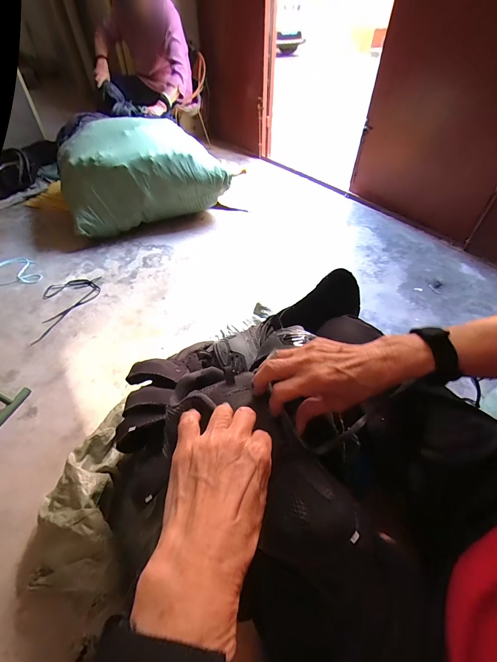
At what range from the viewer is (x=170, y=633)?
14.0 centimetres

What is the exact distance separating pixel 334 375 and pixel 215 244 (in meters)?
1.363

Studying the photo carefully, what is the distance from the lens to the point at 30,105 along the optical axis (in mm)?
2034

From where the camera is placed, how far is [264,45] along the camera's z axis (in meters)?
1.710

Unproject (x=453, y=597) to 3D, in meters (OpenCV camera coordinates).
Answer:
(0.160, 0.208, 0.233)

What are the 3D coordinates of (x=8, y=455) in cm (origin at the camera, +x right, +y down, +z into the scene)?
(-61.8, 32.0, 76.7)

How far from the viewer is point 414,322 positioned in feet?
3.583

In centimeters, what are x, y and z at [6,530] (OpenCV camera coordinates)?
(-53.7, 44.3, 66.1)

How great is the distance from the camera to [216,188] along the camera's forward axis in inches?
56.56

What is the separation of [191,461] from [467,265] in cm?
152.2

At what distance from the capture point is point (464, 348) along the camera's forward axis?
29.8 centimetres

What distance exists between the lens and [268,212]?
5.353 ft

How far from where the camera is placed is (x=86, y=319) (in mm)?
1082

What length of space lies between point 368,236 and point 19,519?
1.658 m

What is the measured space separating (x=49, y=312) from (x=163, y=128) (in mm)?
1005

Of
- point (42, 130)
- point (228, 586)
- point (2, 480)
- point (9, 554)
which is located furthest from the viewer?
point (42, 130)

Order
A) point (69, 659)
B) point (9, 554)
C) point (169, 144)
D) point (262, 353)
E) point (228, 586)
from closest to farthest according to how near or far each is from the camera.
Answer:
point (228, 586) → point (262, 353) → point (69, 659) → point (9, 554) → point (169, 144)

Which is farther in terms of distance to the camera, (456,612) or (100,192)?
(100,192)

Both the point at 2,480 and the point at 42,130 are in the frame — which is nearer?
the point at 2,480

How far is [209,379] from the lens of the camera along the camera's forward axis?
0.394 meters

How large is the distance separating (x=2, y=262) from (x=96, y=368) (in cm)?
77.6

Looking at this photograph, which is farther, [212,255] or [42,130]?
[42,130]

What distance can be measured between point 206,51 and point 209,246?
1686mm
